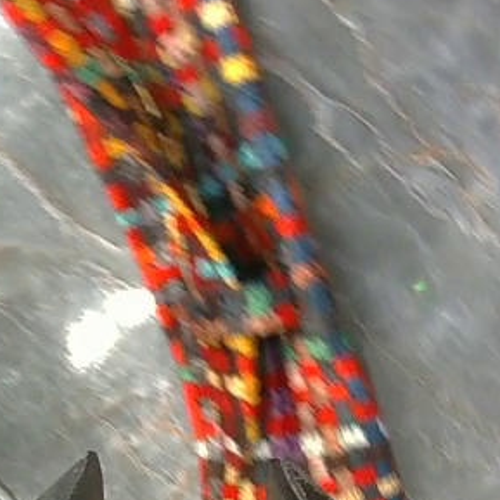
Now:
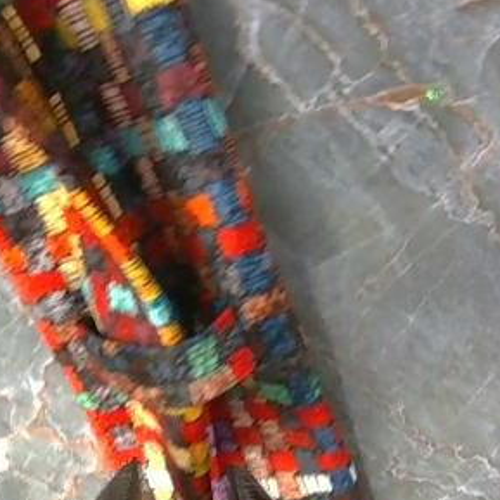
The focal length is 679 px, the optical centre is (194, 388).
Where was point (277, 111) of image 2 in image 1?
[341, 168]
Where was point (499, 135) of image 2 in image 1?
[494, 178]
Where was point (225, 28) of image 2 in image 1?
[302, 113]
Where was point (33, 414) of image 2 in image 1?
[159, 410]
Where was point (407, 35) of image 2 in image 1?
[424, 117]
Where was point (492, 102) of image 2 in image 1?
[485, 156]
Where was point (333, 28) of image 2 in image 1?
[374, 114]
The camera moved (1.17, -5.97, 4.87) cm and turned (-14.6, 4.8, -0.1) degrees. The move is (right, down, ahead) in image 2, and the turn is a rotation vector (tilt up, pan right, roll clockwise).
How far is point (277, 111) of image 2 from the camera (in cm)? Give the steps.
In image 1: (341, 168)
Lens distortion: small
Without the rotation = (341, 168) rotated by (14.6, -4.8, 0.1) degrees = (297, -40)
Shift in y = -40 - 111 = -151 px
Pixels from centre = -40 - 388 = -428 px
Depth = (focal length * move down - pixels from centre * move ahead) / shift = (679 * (-5.97) - (-428) * 4.87) / (-151) = (-4053.63 - (-2084.36)) / (-151) = -1969.27 / (-151) = 13.0 cm
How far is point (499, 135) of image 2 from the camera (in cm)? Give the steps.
In image 1: (494, 178)
Lens distortion: small
Without the rotation = (494, 178) rotated by (14.6, -4.8, 0.1) degrees = (460, -20)
Shift in y = -20 - 135 = -155 px
Pixels from centre = -20 - 388 = -408 px
Depth = (focal length * move down - pixels from centre * move ahead) / shift = (679 * (-5.97) - (-408) * 4.87) / (-155) = (-4053.63 - (-1986.96)) / (-155) = -2066.67 / (-155) = 13.3 cm
